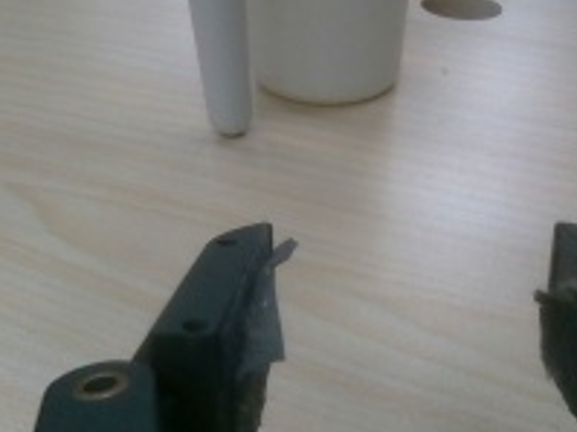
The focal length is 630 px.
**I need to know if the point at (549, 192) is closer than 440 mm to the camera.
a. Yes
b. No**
a. Yes

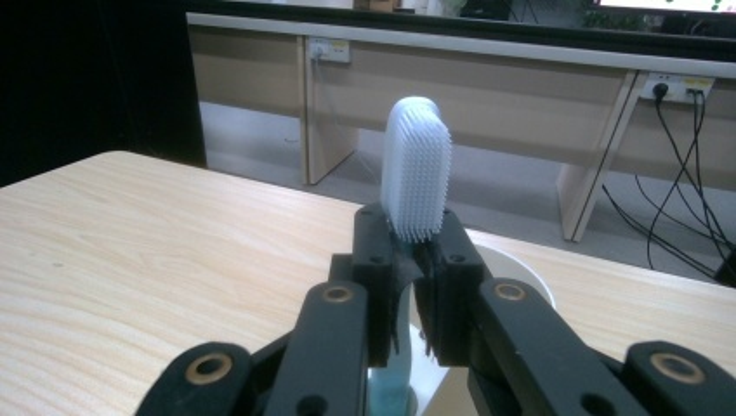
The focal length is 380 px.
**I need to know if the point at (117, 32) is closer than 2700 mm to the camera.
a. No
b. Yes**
b. Yes

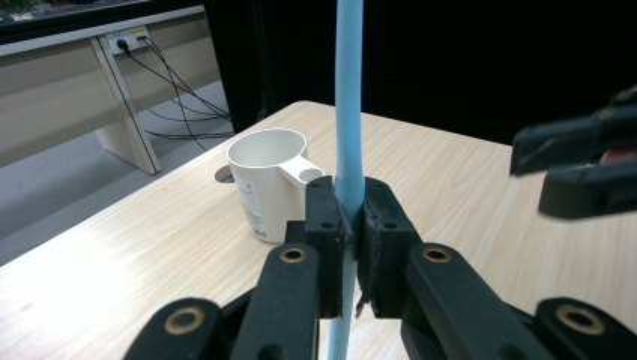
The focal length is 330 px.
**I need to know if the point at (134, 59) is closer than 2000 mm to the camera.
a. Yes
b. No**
a. Yes

